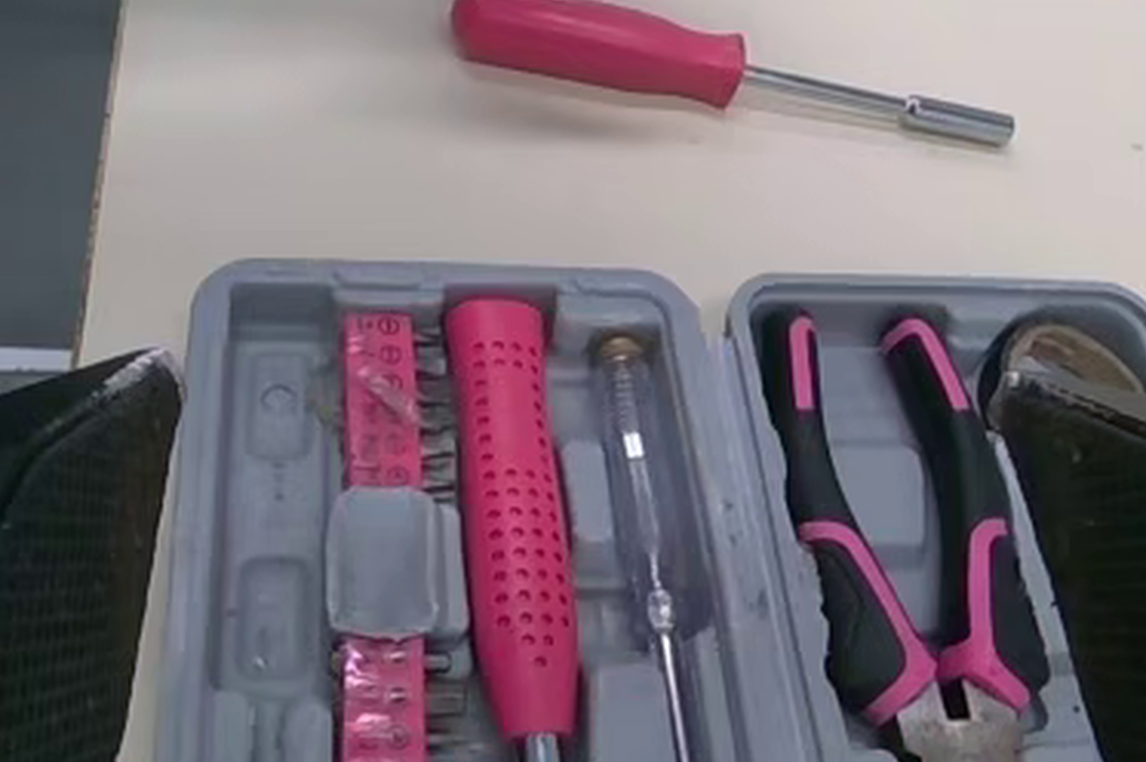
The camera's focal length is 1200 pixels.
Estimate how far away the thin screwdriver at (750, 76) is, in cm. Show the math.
Actual span ≈ 17.3 cm
Opposite edges: (451, 14), (1011, 130)
Apparent span = sqrt((1011 - 451)^2 + (130 - 14)^2) = 572 px
Distance from the camera = focal length * actual span / apparent span = 1200 * 17.3 / 572 = 36.3 cm
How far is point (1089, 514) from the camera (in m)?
0.089
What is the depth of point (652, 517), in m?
0.265
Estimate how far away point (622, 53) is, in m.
0.348
